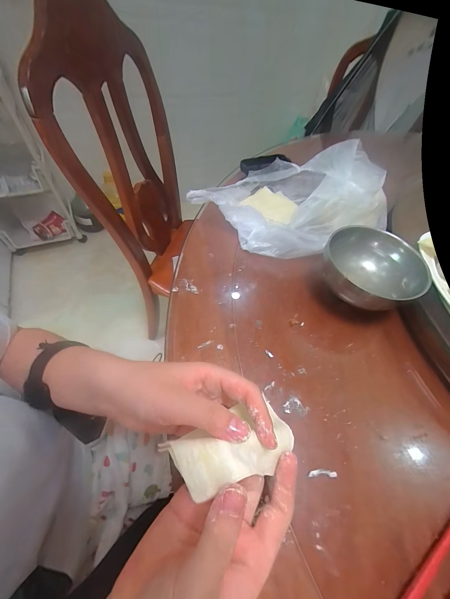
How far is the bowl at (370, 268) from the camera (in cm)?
30.6
